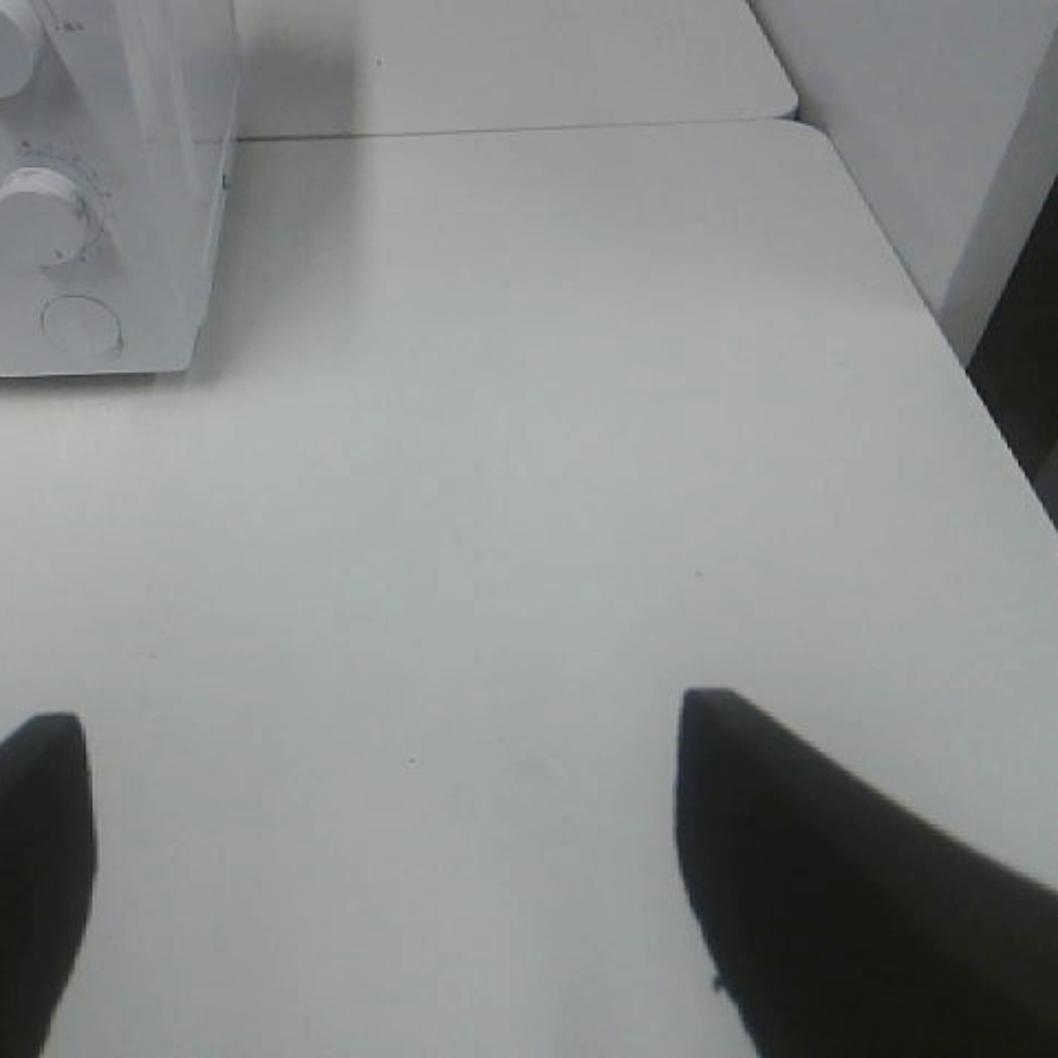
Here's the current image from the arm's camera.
The round button near column 82, row 325 is approximately 0.03 meters in width.
